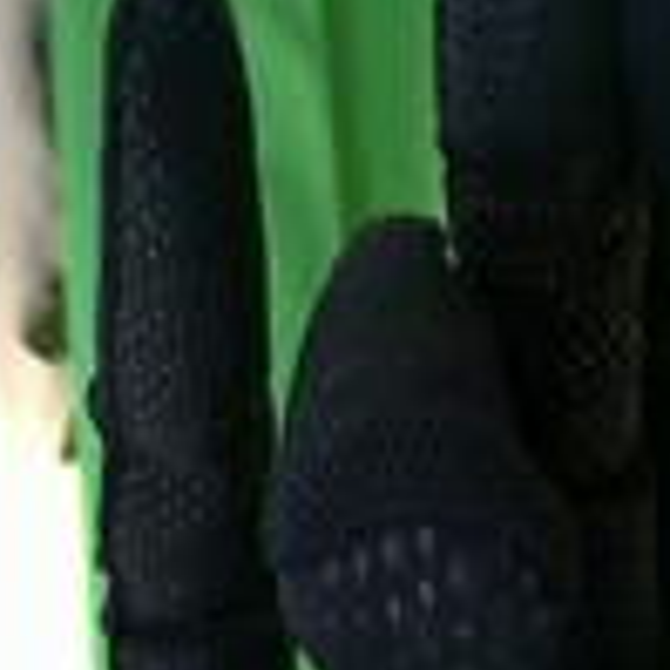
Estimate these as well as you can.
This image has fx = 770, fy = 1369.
Question: dist the spot at pixel x=16, y=490 to the spot at pixel x=37, y=37? Measure in centimeters. Leave out the unit.
Answer: 94

Question: Is the spot at pixel x=10, y=3 nearer than 100 cm to the camera or not?
Answer: no

Question: What's the straight distance from the spot at pixel x=10, y=3 over to the spot at pixel x=3, y=551? Measure in centimeters. Leave out the unit.
Answer: 111

Question: How far from the camera would you say the spot at pixel x=429, y=37 is? Measure in centimeters. Leave out the unit.
Answer: 73

Question: Estimate depth: the spot at pixel x=37, y=37. Measure in centimeters. Leave out the unit.
Answer: 302

Question: Which is the closer of the two, the spot at pixel x=91, y=16 or the spot at pixel x=10, y=389?
Answer: spot at pixel x=91, y=16

